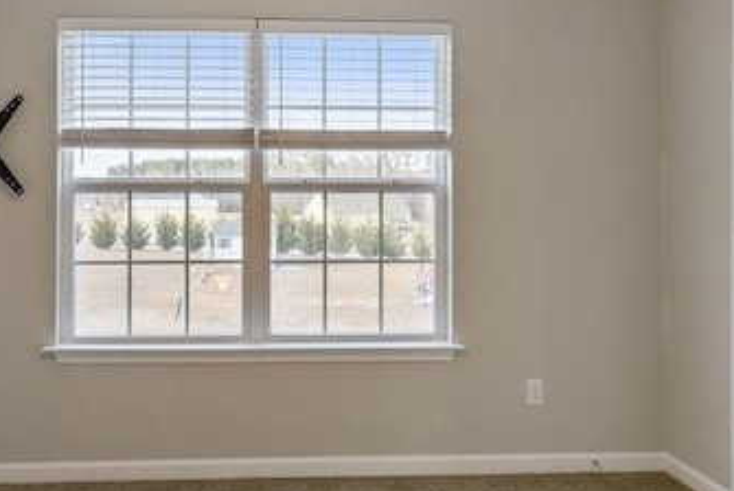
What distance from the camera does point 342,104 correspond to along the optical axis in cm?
345

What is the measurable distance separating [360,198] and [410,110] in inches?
19.2

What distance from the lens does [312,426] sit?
11.3ft

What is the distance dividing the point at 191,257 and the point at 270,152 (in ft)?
2.08

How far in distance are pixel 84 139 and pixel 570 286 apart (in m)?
2.45

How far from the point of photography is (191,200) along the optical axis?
3.36m

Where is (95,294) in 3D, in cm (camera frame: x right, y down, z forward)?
(-131, 24, 329)

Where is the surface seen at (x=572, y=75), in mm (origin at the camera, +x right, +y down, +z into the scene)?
(978, -827, 3618)

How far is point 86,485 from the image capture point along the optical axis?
3177 millimetres

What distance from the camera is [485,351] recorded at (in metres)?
3.58

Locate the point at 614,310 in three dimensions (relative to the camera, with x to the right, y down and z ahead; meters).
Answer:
(1.19, 0.31, 3.70)

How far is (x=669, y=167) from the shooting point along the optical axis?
12.0ft

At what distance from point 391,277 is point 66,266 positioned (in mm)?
1566

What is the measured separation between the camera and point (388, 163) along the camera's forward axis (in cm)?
352

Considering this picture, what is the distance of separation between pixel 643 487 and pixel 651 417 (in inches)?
14.9

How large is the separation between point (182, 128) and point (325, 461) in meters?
1.73

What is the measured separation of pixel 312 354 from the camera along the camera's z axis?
3410mm

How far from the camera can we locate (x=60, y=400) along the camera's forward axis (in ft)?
10.5
